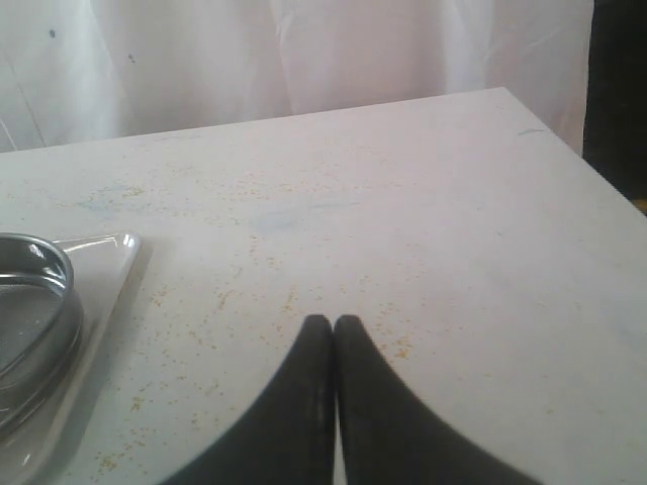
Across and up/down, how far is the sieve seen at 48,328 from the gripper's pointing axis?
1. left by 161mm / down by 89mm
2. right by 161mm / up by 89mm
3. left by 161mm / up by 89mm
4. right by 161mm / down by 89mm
1.
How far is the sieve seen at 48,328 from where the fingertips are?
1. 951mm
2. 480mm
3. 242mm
3.
